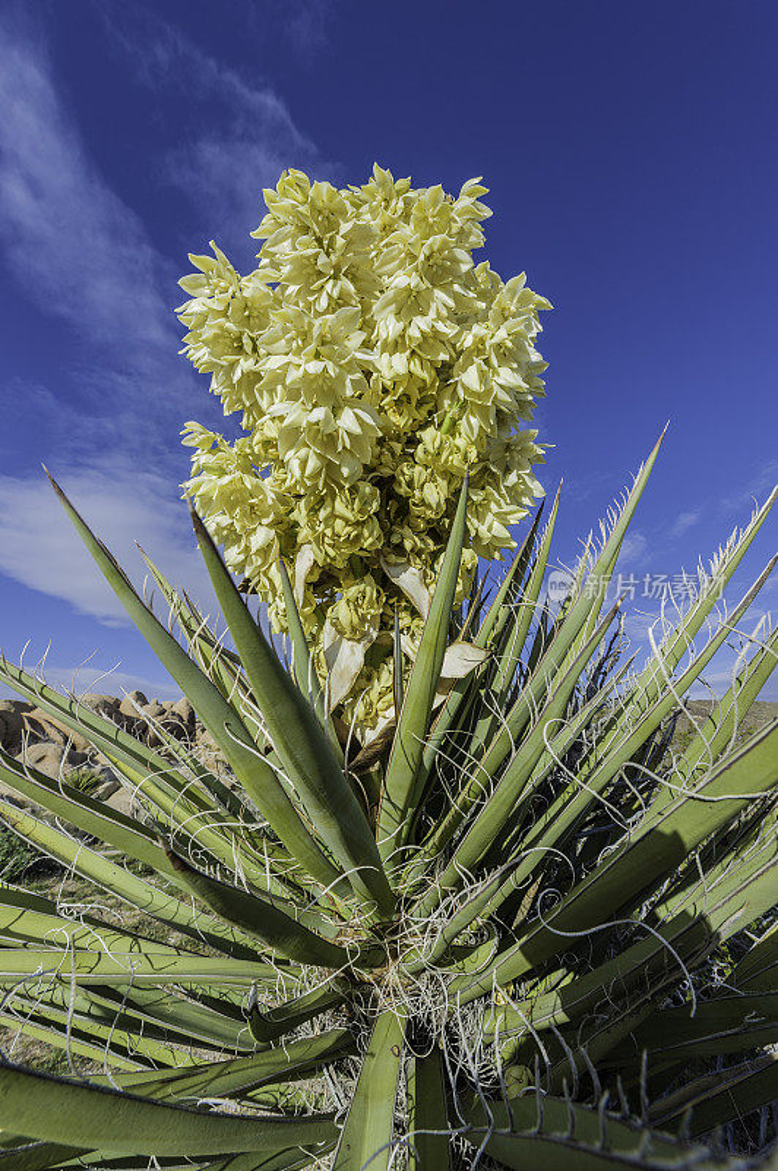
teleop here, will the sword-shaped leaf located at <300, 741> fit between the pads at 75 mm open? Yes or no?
yes
